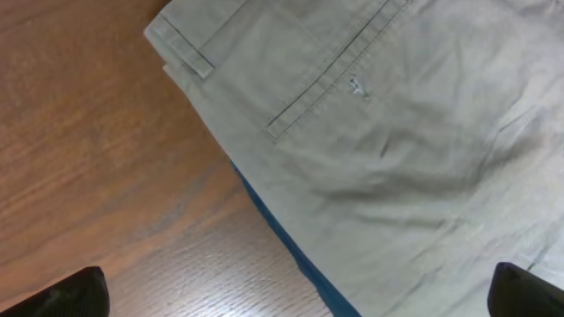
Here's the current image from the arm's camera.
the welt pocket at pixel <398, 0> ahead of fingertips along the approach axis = 22.0 centimetres
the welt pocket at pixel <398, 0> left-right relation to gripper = right
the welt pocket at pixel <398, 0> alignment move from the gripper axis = 7.1 centimetres to the right / 5.7 centimetres up
